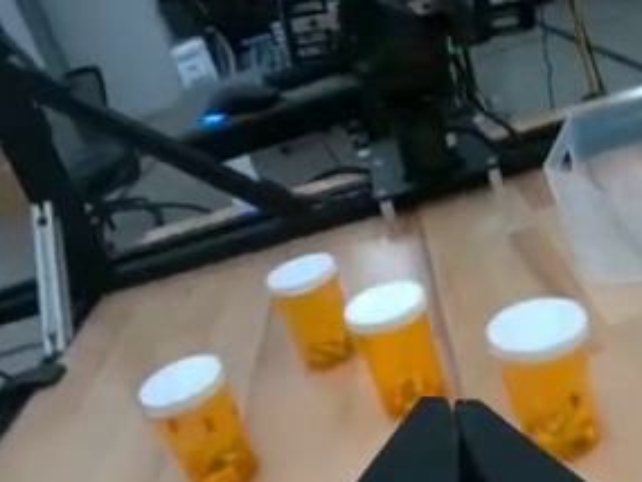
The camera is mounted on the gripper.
Question: Give me the depth of point [476, 181].
Answer: Maybe 70.2cm.

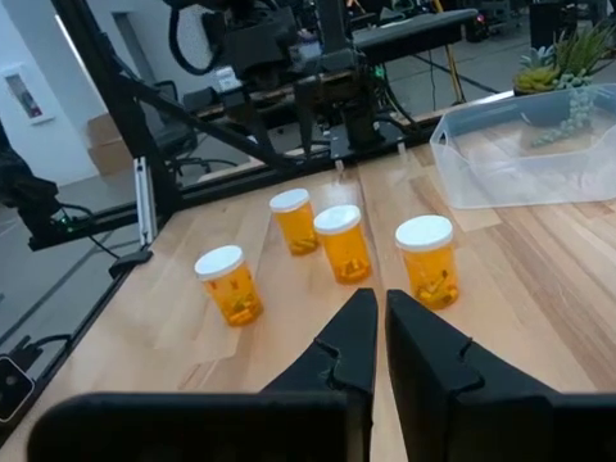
Question: Give me the depth of point [193, 368].
Answer: Maybe 37.2cm.

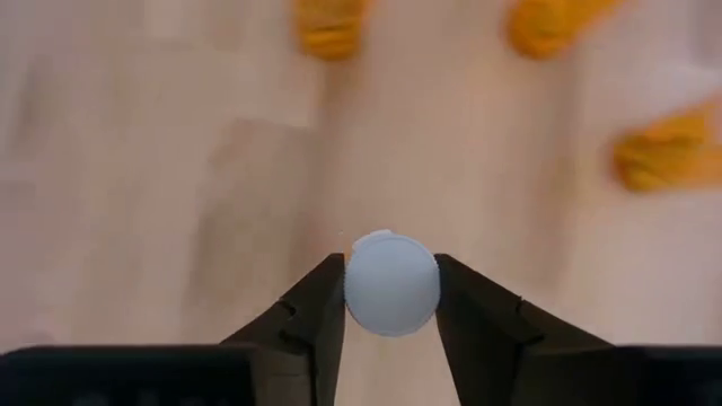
Question: Give me the depth of point [258, 97].
Answer: Maybe 18.3cm.

